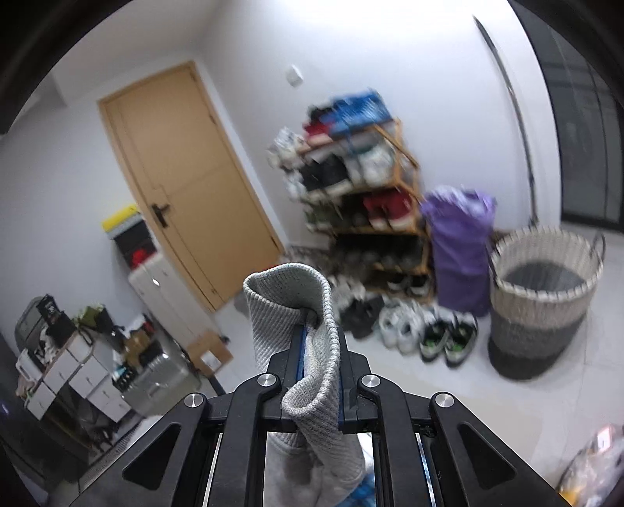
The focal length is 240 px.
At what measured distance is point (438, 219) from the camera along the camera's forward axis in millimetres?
774

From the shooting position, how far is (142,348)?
1.03m

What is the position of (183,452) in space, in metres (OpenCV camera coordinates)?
(-0.037, 0.049, 0.042)

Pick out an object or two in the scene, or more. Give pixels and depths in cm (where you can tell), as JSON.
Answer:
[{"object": "woven basket", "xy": [546, 300]}, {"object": "shoe rack", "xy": [359, 203], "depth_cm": 98.9}, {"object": "ribbed grey cuff", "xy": [293, 312]}]

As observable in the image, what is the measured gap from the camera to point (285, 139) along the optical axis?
3.350 ft

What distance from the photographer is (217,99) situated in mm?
1504

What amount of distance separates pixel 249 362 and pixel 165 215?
120.3 cm

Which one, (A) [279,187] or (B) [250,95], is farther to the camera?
(A) [279,187]

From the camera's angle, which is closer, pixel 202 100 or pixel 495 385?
pixel 495 385

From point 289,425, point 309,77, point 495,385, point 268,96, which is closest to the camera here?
point 289,425

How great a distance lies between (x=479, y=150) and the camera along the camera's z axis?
2.179 ft

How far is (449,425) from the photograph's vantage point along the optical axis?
0.05 metres

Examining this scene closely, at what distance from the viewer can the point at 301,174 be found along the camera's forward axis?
1024 millimetres

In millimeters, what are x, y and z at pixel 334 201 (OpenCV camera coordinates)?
(75, -321, 1115)

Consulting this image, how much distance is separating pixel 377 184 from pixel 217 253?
1.44 meters

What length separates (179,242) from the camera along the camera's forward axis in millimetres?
1580

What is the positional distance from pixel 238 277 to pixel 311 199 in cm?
116.4

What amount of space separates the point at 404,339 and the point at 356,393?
935 millimetres
